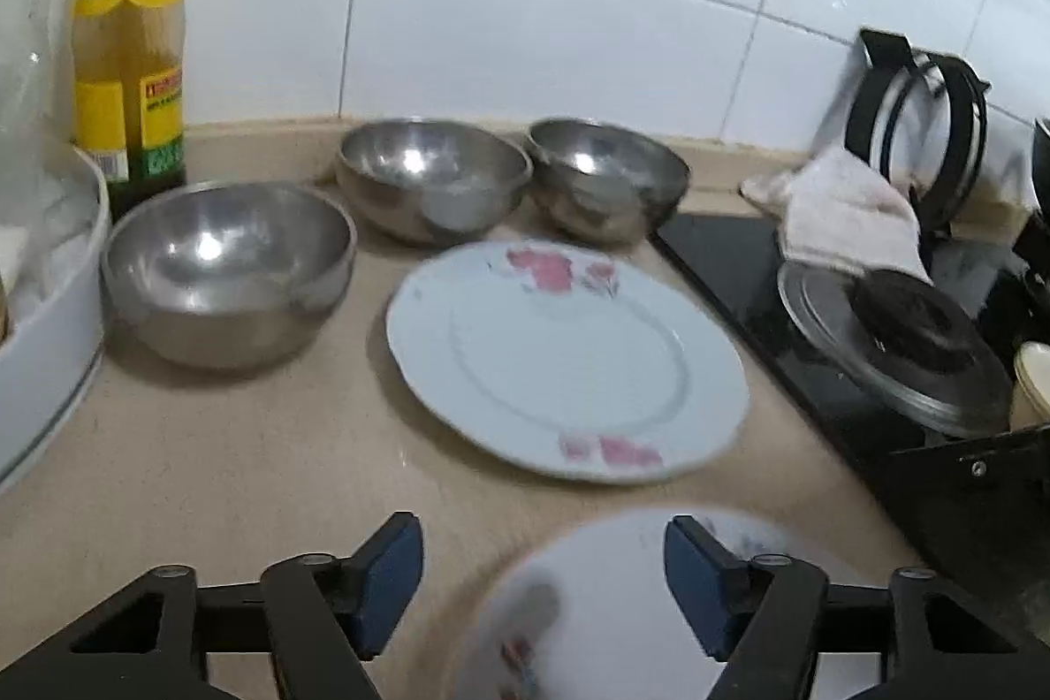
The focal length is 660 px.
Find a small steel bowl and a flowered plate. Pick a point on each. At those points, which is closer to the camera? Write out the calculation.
Small steel bowl: pixel (218, 274), depth: about 28.1 cm
Flowered plate: pixel (551, 354), depth: about 31.8 cm
Compare the depths: 28.1 < 31.8
Answer: small steel bowl
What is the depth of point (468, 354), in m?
0.303
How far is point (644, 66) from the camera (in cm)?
47.4
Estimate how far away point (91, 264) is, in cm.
22.1
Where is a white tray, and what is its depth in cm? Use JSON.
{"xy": [26, 410], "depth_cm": 19.0}
